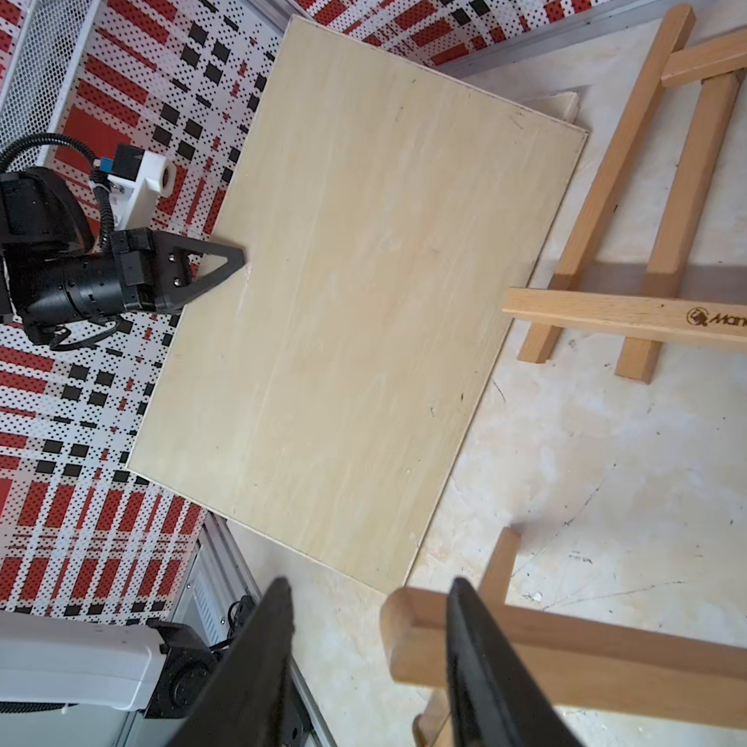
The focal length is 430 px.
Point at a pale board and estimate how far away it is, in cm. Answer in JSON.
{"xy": [395, 195], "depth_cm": 41.2}
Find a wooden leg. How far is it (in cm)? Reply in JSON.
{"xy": [595, 665], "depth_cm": 12.2}
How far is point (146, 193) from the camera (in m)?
0.41
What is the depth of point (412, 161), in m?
0.41
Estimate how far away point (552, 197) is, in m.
0.40
